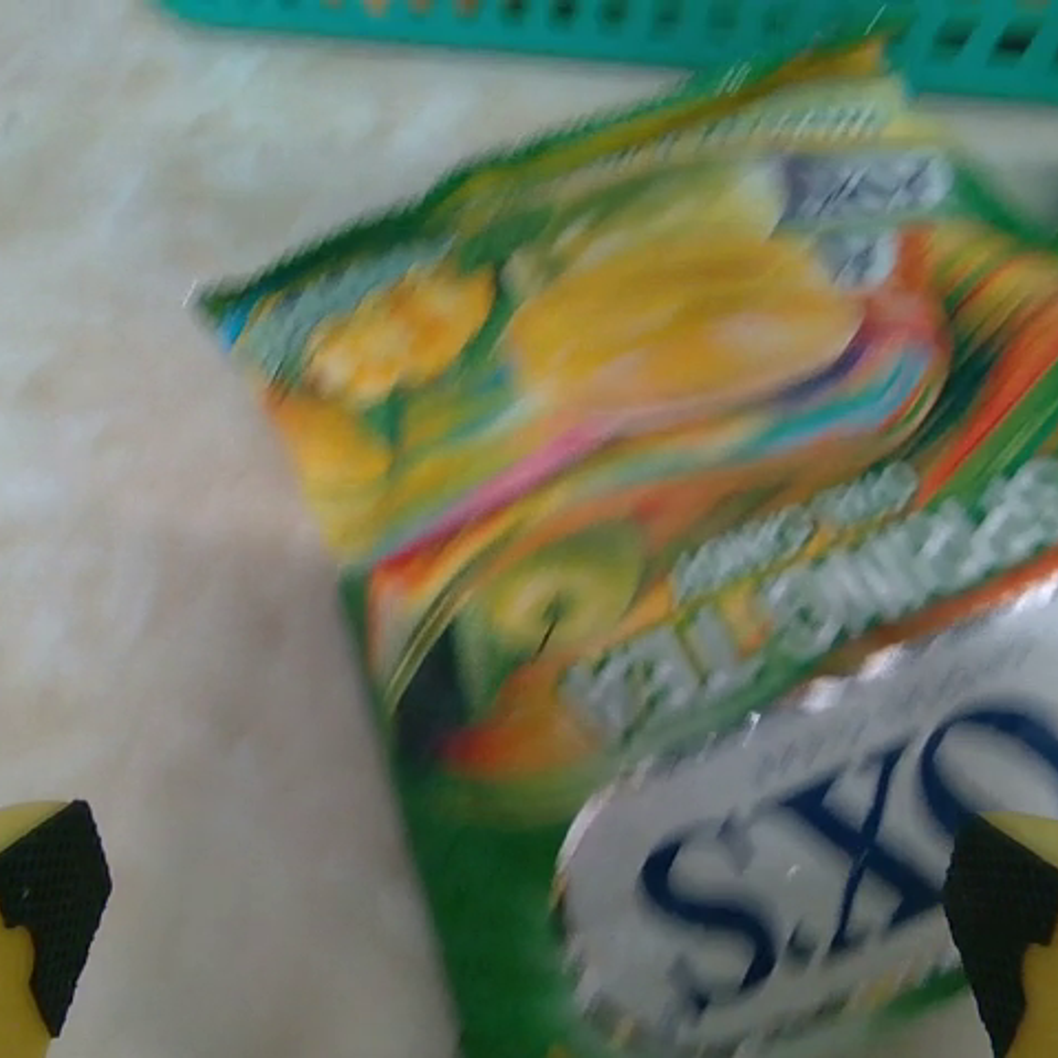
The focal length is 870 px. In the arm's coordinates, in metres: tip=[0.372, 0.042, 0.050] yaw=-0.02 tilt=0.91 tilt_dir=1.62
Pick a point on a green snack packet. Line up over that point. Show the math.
Green snack packet: at (708, 552)
Spot straight below the gripper: (536, 868)
Offset right in the image ≈ 0.024 m
Offset up in the image ≈ 0.038 m
Image right, in the arm's axes = (cos(yaw), sin(yaw)) = (cos(-0.02), sin(-0.02)) = (1.000, -0.020)
Image up, in the arm's axes = (-sin(yaw), cos(yaw)) = (0.020, 1.000)
Move = offset right · image right + offset up · image up = 0.024 · (1.000, -0.020) + 0.038 · (0.020, 1.000) = (0.025, 0.038) m
Target = tip + move = (0.372, 0.042) + (0.025, 0.038) = (0.397, 0.080) m
Length of the move = √(0.025² + 0.038²) = 0.045 m
Lined up to begin with (within 0.02 m)? 0.045 ≥ 0.02, so no
